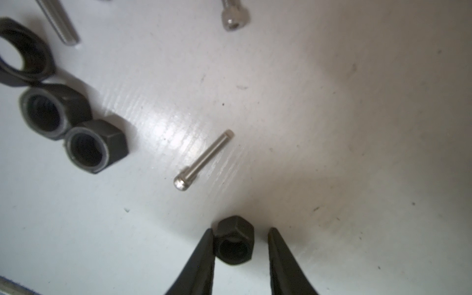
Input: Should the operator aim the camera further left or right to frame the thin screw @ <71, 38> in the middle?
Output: left
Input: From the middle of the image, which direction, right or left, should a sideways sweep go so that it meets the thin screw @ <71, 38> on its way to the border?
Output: left
